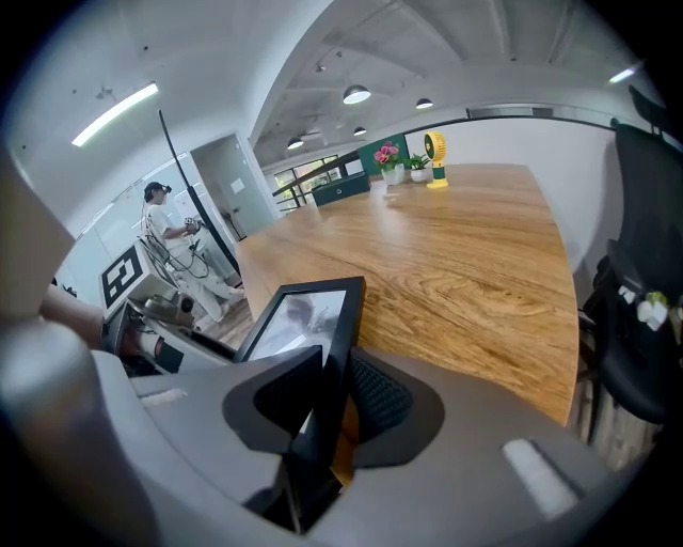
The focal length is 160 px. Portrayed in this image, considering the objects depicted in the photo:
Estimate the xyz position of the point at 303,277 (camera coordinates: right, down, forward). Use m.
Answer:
(-0.052, 0.011, 0.234)

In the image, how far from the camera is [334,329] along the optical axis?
127mm

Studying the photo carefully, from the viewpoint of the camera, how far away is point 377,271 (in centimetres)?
18.6

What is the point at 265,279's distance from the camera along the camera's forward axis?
10.86 inches

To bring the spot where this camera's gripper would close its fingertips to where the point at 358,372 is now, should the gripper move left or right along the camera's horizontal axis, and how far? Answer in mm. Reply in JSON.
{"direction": "right", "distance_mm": 19}

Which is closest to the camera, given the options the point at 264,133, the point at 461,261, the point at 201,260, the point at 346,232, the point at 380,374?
the point at 380,374

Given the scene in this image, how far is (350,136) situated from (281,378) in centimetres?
728.6

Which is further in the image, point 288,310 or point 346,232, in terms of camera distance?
point 346,232

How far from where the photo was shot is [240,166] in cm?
252.5

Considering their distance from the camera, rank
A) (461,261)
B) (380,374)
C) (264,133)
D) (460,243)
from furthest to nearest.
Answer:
(264,133), (460,243), (461,261), (380,374)

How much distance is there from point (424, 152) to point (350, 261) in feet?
2.956

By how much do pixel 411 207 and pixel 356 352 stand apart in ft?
1.046

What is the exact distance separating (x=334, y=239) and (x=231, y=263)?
0.928 metres

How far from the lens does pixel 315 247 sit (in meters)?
0.311

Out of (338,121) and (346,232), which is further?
(338,121)

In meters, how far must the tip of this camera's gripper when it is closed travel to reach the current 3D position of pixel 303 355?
0.021

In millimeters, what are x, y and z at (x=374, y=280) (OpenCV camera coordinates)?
(39, 12, 176)

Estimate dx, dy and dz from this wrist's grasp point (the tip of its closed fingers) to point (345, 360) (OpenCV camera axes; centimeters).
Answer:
(1.2, 1.3, 0.2)

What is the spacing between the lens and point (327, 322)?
0.134 metres

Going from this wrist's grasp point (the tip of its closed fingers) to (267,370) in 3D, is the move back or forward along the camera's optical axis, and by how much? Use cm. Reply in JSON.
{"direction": "back", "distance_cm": 3.7}

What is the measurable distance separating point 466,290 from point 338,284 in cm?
11.9

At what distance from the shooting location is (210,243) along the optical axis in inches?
90.04

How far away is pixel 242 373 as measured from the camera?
63mm

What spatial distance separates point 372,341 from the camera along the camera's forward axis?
0.392ft

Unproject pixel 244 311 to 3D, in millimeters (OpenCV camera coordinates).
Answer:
(-1106, 488, 1708)

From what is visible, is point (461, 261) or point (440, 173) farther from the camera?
point (440, 173)

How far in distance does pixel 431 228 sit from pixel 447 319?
0.536ft
